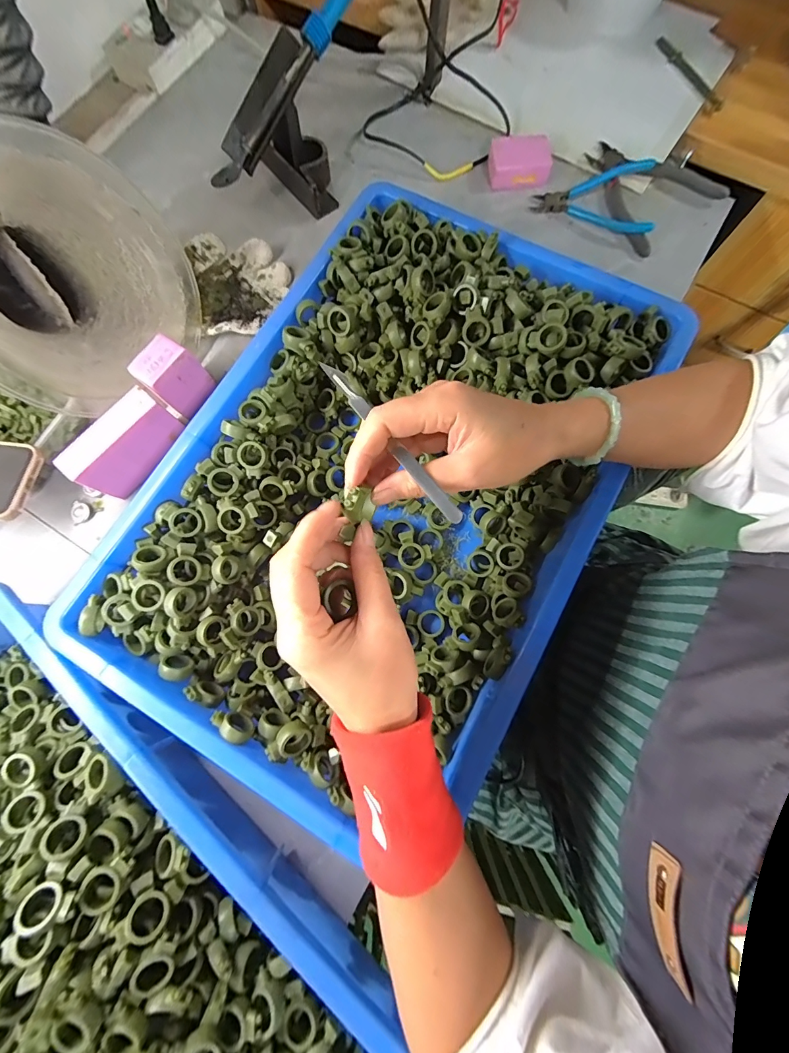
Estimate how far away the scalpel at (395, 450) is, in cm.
23.7
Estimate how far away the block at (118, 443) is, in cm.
39.7
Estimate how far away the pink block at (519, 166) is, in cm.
50.3
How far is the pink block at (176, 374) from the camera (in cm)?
41.1
